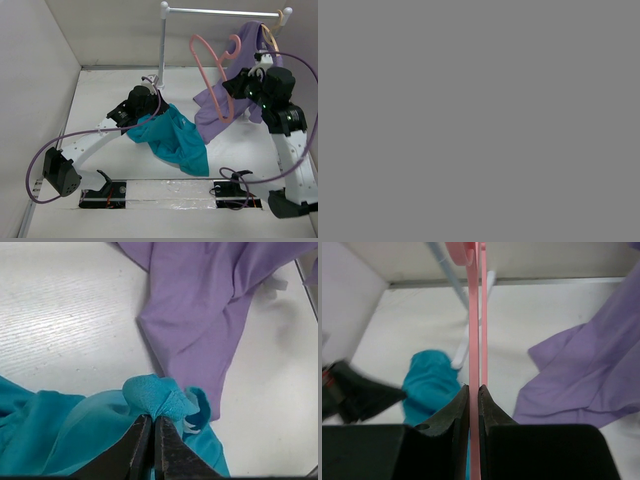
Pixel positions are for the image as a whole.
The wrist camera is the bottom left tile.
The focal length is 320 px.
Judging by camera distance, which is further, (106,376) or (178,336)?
(178,336)

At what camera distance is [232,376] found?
1.611 feet

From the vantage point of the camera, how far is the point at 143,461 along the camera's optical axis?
0.101 metres

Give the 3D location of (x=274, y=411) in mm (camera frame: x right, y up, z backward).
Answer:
(191, -84, -523)

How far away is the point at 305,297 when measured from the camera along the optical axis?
2.069ft

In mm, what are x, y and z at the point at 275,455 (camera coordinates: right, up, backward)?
(189, -152, -505)

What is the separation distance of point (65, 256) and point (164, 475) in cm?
37.1

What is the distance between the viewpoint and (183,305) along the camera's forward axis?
1.442ft

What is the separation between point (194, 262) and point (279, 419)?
0.945 ft

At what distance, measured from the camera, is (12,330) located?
0.346m

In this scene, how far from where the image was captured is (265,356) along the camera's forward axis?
539mm

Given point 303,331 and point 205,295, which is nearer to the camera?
point 205,295

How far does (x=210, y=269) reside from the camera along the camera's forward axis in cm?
47.0

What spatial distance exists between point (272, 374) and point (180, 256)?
24.7 centimetres

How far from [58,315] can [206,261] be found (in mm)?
231

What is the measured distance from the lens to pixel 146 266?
0.447 m

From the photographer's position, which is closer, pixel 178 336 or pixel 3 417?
pixel 3 417
